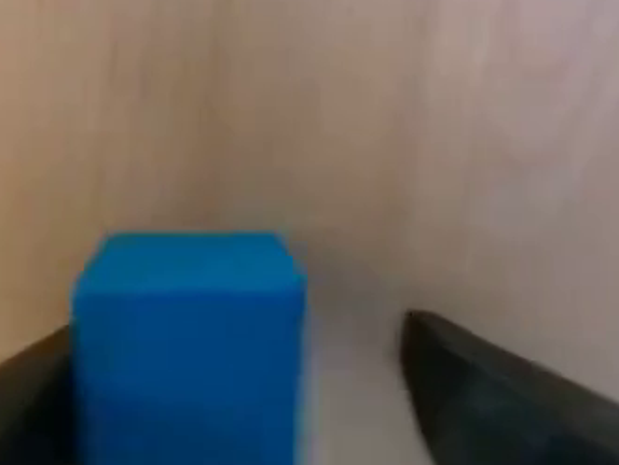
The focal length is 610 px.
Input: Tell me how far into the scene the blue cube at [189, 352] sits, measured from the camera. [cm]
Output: It's about 7.6 cm away.
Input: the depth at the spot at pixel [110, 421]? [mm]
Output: Estimated at 76 mm.
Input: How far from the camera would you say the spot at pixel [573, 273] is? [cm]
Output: Close to 11.7 cm.
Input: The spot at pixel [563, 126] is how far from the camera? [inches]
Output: It's 4.3 in away.
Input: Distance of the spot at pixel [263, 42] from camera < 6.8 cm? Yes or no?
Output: No
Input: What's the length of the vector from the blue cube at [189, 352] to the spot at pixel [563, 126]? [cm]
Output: roughly 7.4 cm
